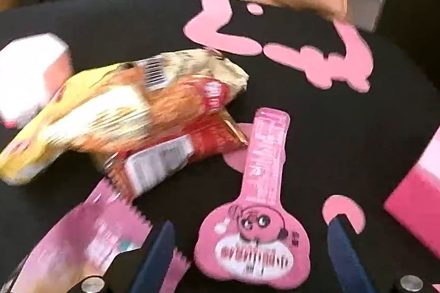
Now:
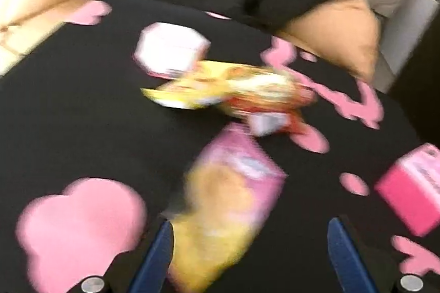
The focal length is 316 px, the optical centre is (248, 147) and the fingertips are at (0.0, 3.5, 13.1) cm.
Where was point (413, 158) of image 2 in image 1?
[439, 148]
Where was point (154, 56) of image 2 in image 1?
[1, 97]
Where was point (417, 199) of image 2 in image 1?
out of view
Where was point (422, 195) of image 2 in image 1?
out of view
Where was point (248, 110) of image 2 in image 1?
[123, 154]
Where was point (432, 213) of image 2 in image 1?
out of view
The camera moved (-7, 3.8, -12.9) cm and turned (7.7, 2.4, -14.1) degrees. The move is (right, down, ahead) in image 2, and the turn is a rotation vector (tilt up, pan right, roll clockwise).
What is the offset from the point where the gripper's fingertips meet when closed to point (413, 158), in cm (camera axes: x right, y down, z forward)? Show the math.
In image 1: (439, 148)
Lens distortion: noticeable, but triangulation still works here
Without the rotation = (439, 148) rotated by (-7.7, -2.4, 14.1) degrees = (414, 235)
Disparity in y = 235 − 158 = 77 px
Pixels from centre = 235 − 147 = 88 px
Depth = (focal length × move down − pixels from centre × move ahead) / disparity = (316 × 3.8 − 88 × (-12.9)) / 77 = (1200.8 − (-1135.2)) / 77 = 2336 / 77 = 30.3 cm
Right of the camera ≈ 17.5 cm
Down from the camera ≈ 1.2 cm
From the fingertips = (right, down, depth) − fingertips = (17.5, 1.2, 30.3) − (0.0, 3.5, 13.1) = (17.5, -2.3, 17.2) cm
Is that point where the fingertips would close? no
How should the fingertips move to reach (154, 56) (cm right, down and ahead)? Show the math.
In image 1: (1, 97)
Lens distortion: too large to triangulate
Depth by eye ≈ 29.1 cm
Right of the camera ≈ -9.2 cm
Down from the camera ≈ -9.0 cm
From the fingertips = (right, down, depth) − fingertips = (-9.2, -9.0, 29.1) − (0.0, 3.5, 13.1) = (-9.2, -12.5, 16.0) cm
Is that point where the fingertips would close? no
